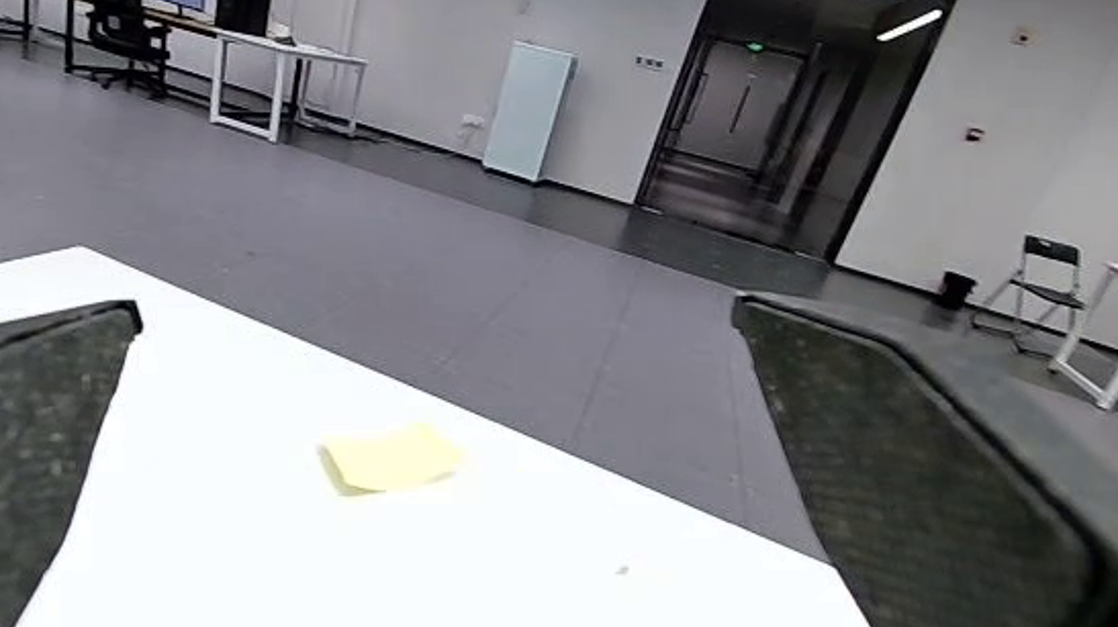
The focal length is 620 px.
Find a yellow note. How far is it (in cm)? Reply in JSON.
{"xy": [393, 456], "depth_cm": 41.7}
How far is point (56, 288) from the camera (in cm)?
51.9
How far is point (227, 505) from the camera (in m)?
0.346
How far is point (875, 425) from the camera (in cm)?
6.8
